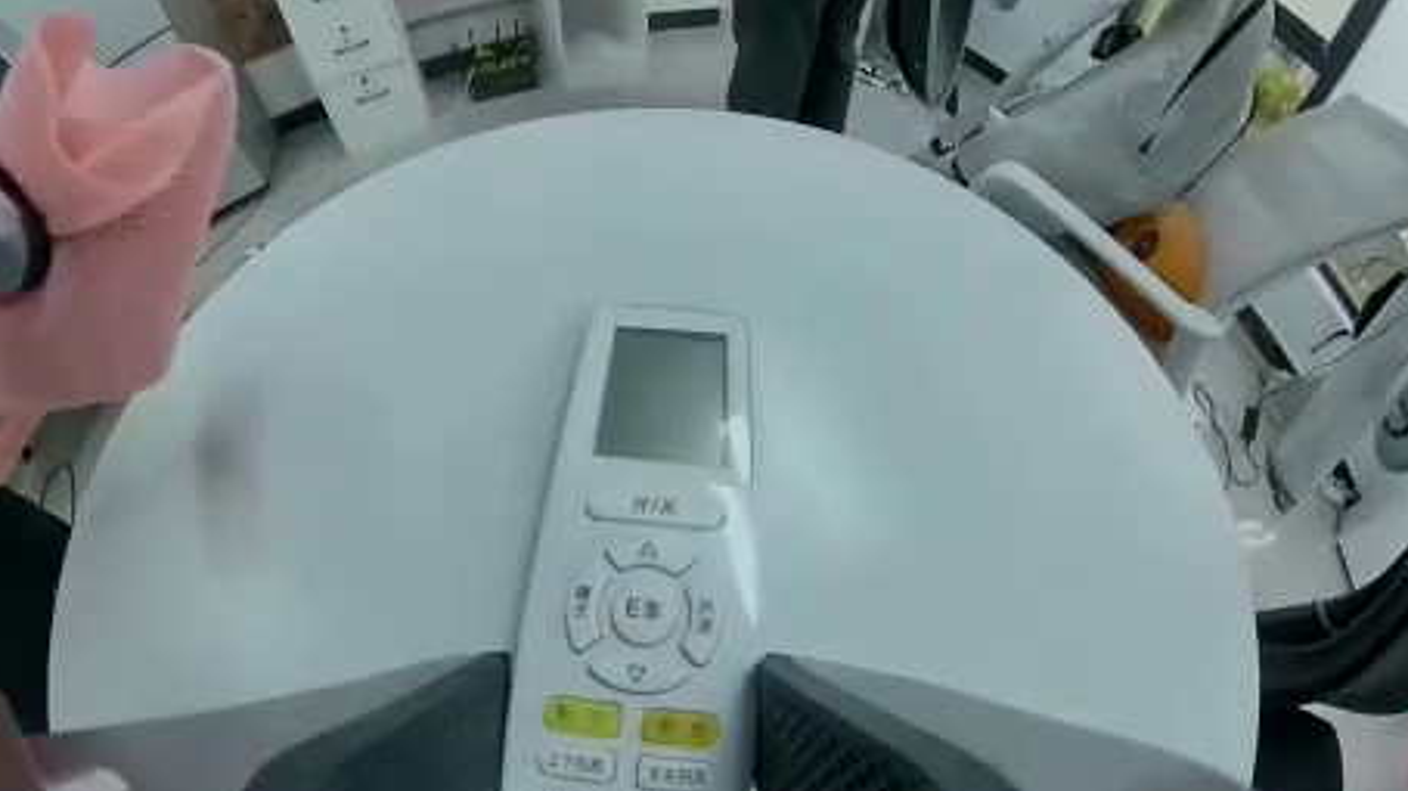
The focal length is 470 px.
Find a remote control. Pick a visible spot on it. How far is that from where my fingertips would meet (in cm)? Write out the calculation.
Where the fingertips would meet: at (607, 650), depth ≈ 10.7 cm
Remote control: at (637, 640), depth ≈ 10.5 cm
Forward = object depth - fingertip depth = 10.5 - 10.7 = -0.2 cm
Right of the fingertips ≈ 0.7 cm
Down from the fingertips ≈ -0.3 cm
Distance = √(forward² + right² + down²) = √((-0.2)² + 0.7² + (-0.3)²) = 0.8 cm
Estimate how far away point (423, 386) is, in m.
0.15
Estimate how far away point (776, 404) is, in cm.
13.7
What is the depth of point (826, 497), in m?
0.12
